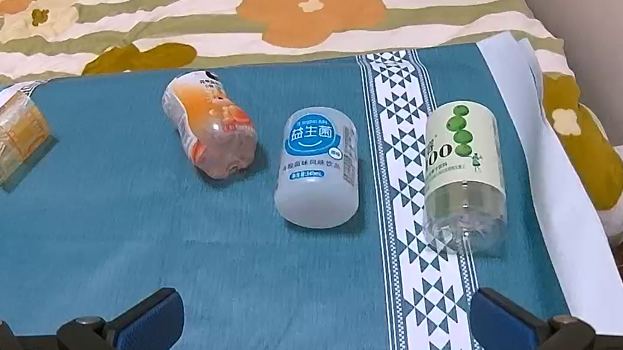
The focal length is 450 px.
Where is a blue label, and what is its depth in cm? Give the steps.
Pixel: (314, 135)
Opposite edges: (288, 134), (338, 134)
Apparent size = 338 - 288 = 50 px
True size: about 3.6 cm
Depth = focal length * true size / apparent size = 450 * 3.6 / 50 = 32.4 cm
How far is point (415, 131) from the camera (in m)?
0.399
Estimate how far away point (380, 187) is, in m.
0.360
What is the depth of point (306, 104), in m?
0.421
